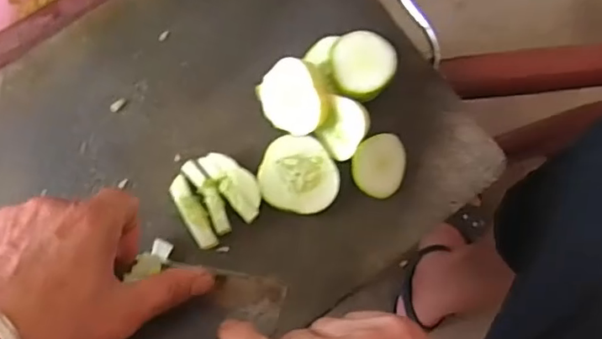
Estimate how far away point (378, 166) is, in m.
0.40
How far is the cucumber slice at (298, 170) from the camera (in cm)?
39.5
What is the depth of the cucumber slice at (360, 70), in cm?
39.3
